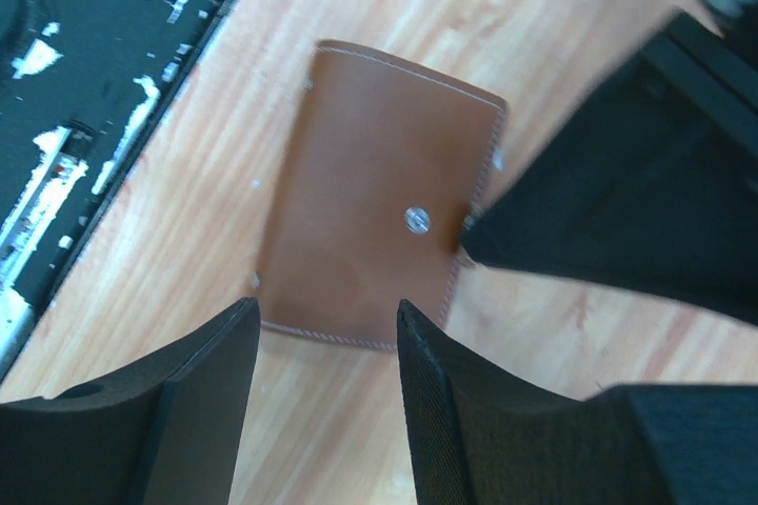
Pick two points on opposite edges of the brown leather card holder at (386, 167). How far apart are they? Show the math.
Physical span ≈ 11.3 cm
Opposite edges: (338, 341), (416, 65)
Span in pixels = √((416 − 338)² + (341 − 65)²) = 287 px
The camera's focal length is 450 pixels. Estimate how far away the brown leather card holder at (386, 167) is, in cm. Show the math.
Distance = focal length × physical span / span in pixels = 450 × 11.3 / 287 = 17.7 cm
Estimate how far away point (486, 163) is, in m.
0.180
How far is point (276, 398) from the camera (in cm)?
18.9
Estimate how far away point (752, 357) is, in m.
0.257
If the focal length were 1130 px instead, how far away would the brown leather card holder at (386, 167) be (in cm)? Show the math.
Distance = focal length × physical span / span in pixels = 1130 × 11.3 / 287 = 44.5 cm
